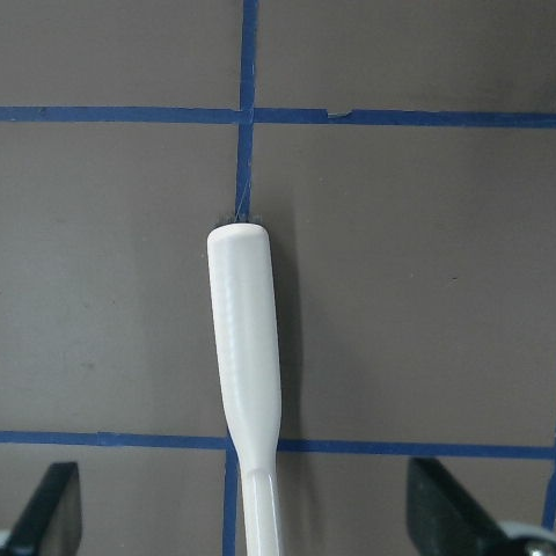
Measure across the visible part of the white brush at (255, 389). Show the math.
Real size ≈ 3.7 cm
Edge pixels: (222, 392), (279, 387)
Size in the image = √((279 - 222)² + (392 - 387)²) = 57 px
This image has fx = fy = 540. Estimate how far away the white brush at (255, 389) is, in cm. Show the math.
Depth = focal length · real size / size in the image = 540 · 3.7 / 57 = 35.1 cm
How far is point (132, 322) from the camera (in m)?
0.39
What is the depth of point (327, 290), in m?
0.38
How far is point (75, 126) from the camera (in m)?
0.37
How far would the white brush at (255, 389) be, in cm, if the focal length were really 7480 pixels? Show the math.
Depth = focal length · real size / size in the image = 7480 · 3.7 / 57 = 485.5 cm
